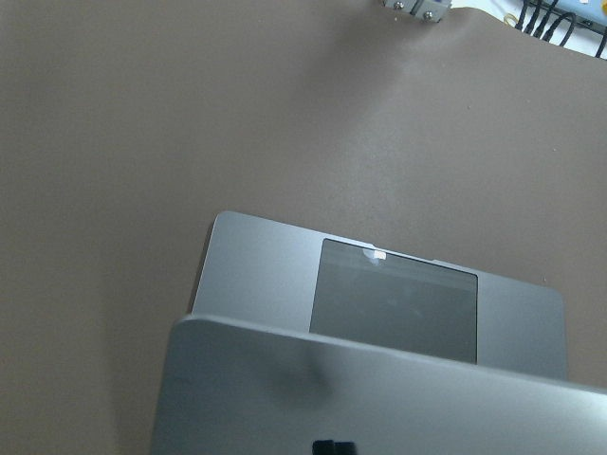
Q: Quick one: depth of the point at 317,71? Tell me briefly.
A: Its depth is about 41 centimetres.
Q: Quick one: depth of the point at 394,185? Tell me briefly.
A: Its depth is about 39 centimetres.
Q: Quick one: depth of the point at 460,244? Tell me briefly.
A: Its depth is about 39 centimetres.
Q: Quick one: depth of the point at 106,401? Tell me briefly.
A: Its depth is about 28 centimetres.
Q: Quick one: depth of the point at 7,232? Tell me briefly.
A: Its depth is about 30 centimetres.
